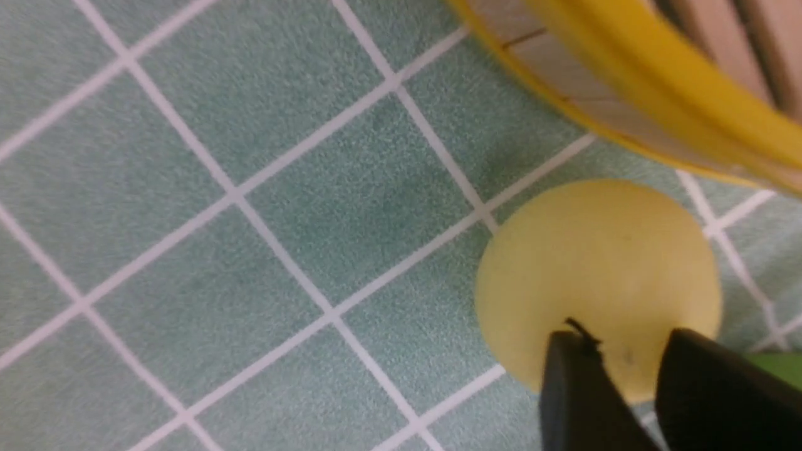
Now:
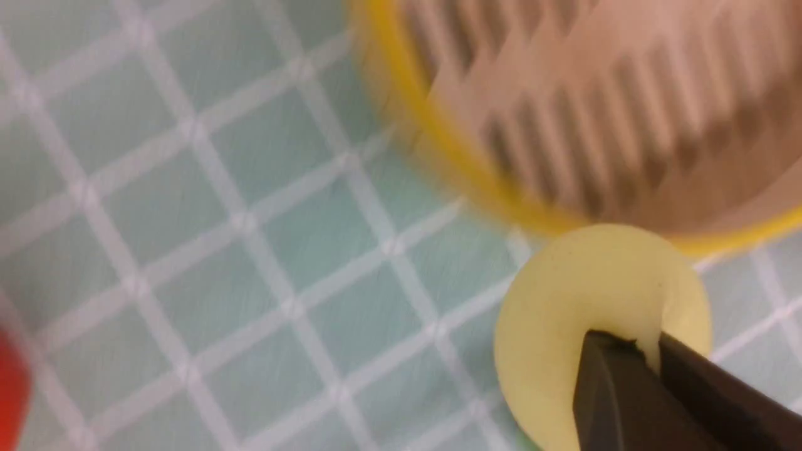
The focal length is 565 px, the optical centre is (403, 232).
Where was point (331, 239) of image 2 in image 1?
[378, 216]
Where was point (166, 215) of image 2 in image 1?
[106, 203]
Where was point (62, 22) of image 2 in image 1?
out of view
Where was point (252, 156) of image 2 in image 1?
[229, 89]
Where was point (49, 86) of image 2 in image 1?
out of view
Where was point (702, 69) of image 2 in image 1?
out of view
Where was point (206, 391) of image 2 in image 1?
out of view
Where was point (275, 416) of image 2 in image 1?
out of view
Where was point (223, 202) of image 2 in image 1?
[193, 173]
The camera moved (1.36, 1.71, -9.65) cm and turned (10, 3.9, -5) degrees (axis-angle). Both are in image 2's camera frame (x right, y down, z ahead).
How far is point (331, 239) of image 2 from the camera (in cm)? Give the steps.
In image 1: (378, 216)
Lens distortion: small
Without the rotation = (378, 216) rotated by (-10, -3.9, 5) degrees = (336, 311)
Disparity in y = 311 - 239 = 72 px
Pixels from centre = 311 - 232 = 79 px
Depth = (focal length * move down - pixels from centre * move ahead) / disparity = (565 * 1.71 - 79 * (-9.65)) / 72 = (966.15 - (-762.35)) / 72 = 1728.5 / 72 = 24.0 cm
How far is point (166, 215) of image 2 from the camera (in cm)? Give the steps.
In image 1: (106, 203)
Lens distortion: small
Without the rotation = (106, 203) rotated by (-10, -3.9, 5) degrees = (54, 274)
Disparity in x = 54 - 166 = -112 px
Pixels from centre = 54 - 403 = -349 px
Depth = (focal length * move right - pixels from centre * move ahead) / disparity = (565 * 1.36 - (-349) * (-9.65)) / (-112) = (768.4 - 3367.85) / (-112) = -2599.45 / (-112) = 23.2 cm
